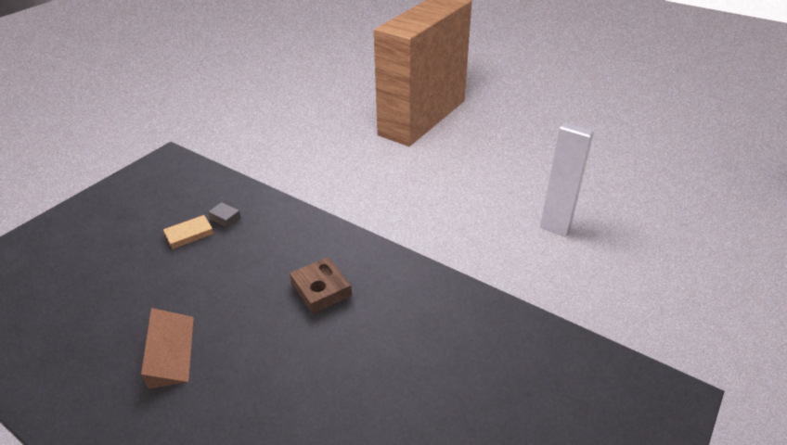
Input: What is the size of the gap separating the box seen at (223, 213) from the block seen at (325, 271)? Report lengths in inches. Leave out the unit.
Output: 8.6
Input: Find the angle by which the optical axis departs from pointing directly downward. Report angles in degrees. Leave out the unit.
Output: 50
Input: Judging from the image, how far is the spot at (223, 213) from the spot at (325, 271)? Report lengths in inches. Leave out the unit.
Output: 11.0
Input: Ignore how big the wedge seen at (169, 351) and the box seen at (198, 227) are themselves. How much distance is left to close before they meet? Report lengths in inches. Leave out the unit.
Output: 7.4
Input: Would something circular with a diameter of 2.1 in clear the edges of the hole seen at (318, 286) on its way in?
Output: no
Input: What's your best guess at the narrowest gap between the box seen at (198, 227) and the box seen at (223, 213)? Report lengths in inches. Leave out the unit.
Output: 0.3
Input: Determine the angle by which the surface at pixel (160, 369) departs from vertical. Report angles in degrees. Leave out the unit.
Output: 58
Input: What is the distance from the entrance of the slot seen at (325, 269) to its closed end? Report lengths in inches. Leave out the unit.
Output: 0.4
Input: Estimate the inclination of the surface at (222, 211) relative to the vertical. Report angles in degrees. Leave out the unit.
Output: 89
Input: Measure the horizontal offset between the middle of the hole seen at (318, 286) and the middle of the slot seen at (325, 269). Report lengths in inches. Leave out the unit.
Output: 1.7
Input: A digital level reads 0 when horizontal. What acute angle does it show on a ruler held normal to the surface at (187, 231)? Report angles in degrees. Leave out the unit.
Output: 89
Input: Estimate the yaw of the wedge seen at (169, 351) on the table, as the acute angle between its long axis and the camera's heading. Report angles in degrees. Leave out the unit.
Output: 11
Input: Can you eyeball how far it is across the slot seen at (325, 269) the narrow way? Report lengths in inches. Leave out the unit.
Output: 0.7
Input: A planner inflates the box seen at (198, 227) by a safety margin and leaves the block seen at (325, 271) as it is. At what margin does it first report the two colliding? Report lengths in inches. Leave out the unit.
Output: 8.9
